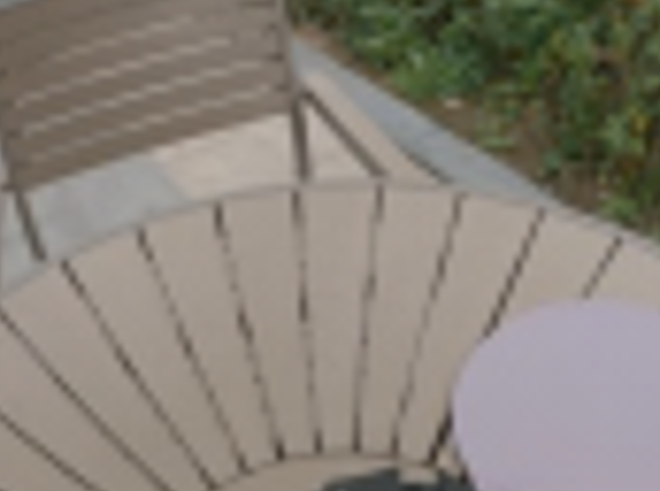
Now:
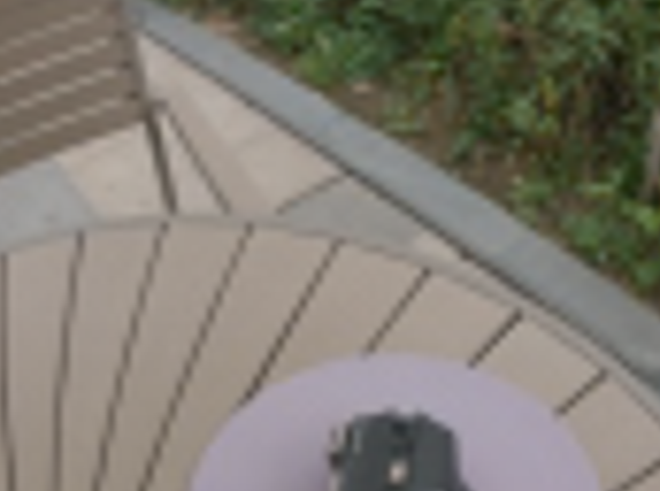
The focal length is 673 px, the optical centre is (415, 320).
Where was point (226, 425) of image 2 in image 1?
[476, 350]
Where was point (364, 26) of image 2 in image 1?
[456, 46]
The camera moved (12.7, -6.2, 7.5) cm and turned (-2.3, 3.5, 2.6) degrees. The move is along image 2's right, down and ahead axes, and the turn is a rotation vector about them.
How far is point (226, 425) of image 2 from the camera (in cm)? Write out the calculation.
Same point in image 1: (476, 350)
Lens distortion: too large to triangulate
Depth ~ 38.8 cm
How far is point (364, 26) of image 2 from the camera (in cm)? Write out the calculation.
Same point in image 1: (456, 46)
Lens distortion: too large to triangulate
Depth ~ 208.3 cm
